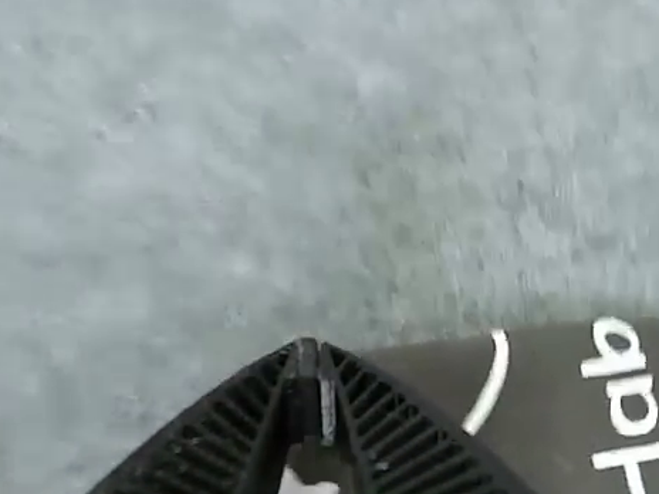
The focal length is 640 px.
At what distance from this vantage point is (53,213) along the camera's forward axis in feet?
0.512

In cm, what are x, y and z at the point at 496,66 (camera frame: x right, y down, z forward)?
(5.4, -5.9, 20.9)

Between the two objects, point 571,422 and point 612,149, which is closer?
point 571,422

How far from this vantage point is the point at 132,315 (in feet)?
0.498

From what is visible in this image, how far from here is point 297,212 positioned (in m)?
0.172

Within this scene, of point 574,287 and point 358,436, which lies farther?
point 574,287

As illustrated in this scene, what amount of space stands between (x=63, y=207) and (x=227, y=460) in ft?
0.287

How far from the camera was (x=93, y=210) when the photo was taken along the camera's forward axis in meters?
0.159

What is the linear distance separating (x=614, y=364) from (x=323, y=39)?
122 mm

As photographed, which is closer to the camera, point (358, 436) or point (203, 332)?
point (358, 436)

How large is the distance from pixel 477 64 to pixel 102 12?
0.371 ft

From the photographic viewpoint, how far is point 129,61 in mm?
176

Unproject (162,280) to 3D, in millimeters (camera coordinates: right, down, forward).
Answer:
(-40, 8, 156)

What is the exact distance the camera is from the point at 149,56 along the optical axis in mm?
178

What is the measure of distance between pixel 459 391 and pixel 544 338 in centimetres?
2.6

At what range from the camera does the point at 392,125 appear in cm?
19.0

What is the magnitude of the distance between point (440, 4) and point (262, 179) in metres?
0.091

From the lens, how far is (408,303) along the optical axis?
17.0 centimetres

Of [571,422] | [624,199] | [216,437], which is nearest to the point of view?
[216,437]

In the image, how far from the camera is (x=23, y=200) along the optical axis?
0.156m

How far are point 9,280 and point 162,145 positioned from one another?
49 millimetres

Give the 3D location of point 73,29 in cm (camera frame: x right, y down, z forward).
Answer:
(-6.8, -5.8, 17.5)

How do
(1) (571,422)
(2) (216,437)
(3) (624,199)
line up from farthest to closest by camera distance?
(3) (624,199), (1) (571,422), (2) (216,437)
